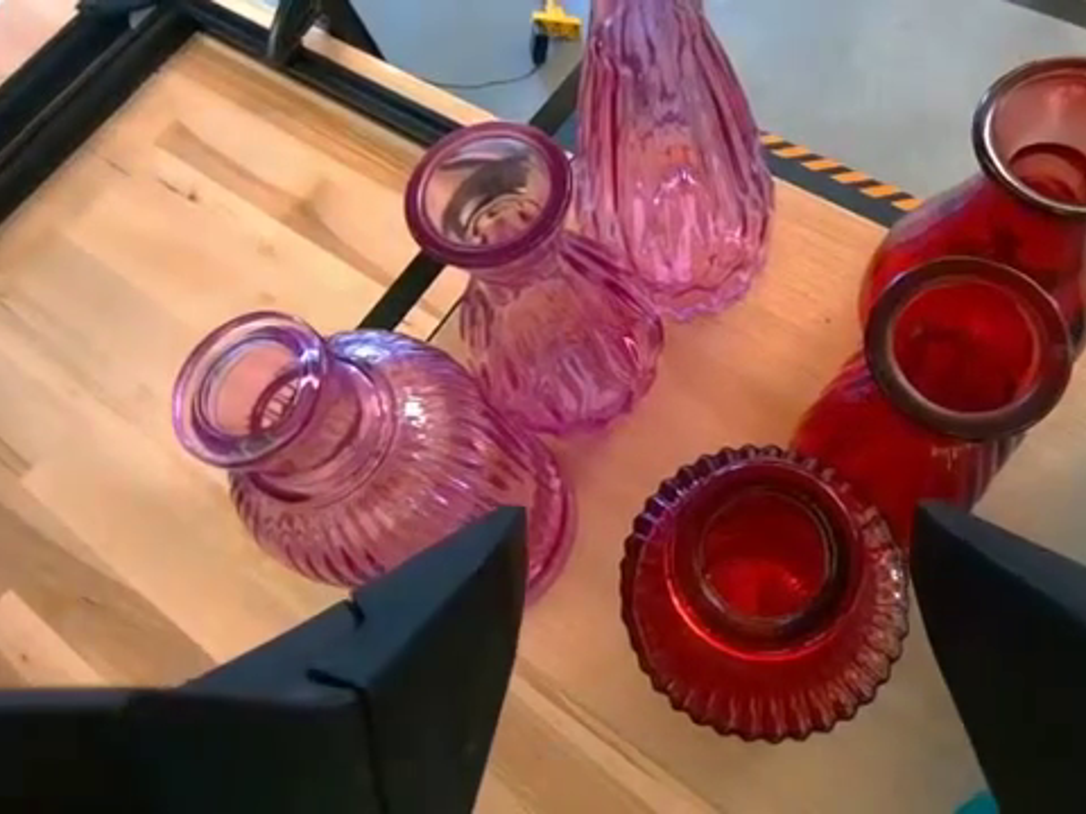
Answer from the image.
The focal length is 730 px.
Estimate the distance between the camera and the red vase near <1078, 134>. Use inches. Return JSON. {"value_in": 6.4}
The ribbed pink vase near <559, 326>: how wide? Use inches. Return JSON. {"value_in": 1.7}
How far does the ribbed pink vase near <559, 326> lie from the point of view of this shot? Use inches. Return JSON. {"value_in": 7.8}
